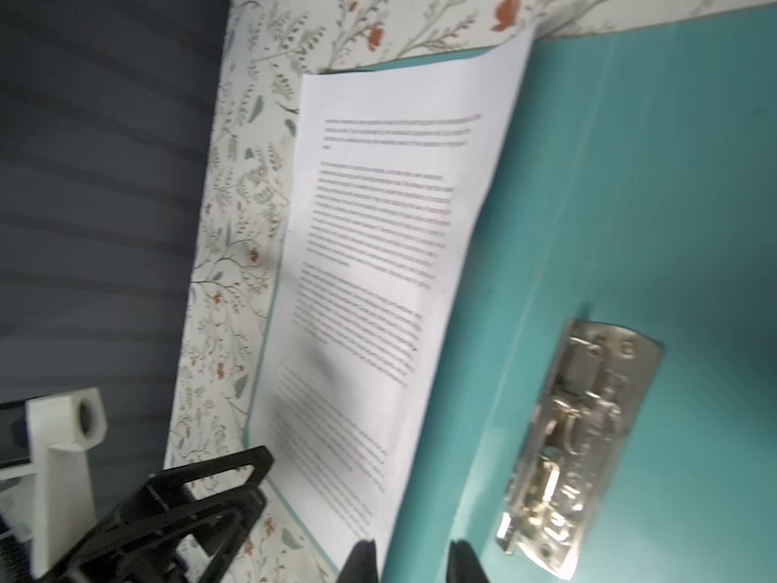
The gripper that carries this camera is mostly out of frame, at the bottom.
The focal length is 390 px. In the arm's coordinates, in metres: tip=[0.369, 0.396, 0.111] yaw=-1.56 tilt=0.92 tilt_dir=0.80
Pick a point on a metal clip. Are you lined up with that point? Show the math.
Metal clip: at (604, 361)
Going straight down, the gripper lands at: (562, 490)
Error right in the image ≈ 0.021 m
Error up in the image ≈ 0.049 m
Image right, in the arm's axes = (cos(yaw), sin(yaw)) = (cos(-1.56), sin(-1.56)) = (0.011, -1.000)
Image up, in the arm's axes = (-sin(yaw), cos(yaw)) = (1.000, 0.011)
Move = error right × image right + error up × image up = 0.021 × (0.011, -1.000) + 0.049 × (1.000, 0.011) = (0.049, -0.020) m
Goal = tip + move = (0.369, 0.396) + (0.049, -0.020) = (0.418, 0.376) m
Distance to move = √(0.049² + (-0.020)²) = 0.053 m
Lined up (within 0.02 m)? 0.053 ≥ 0.02, so no
